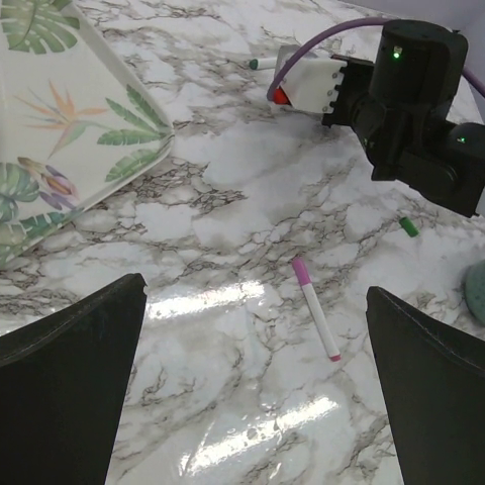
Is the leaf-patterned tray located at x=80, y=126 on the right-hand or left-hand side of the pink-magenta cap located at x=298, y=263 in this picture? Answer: Left.
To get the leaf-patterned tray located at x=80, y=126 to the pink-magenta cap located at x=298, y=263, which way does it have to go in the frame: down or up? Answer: Down.
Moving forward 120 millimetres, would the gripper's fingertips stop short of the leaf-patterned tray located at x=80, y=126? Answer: Yep.
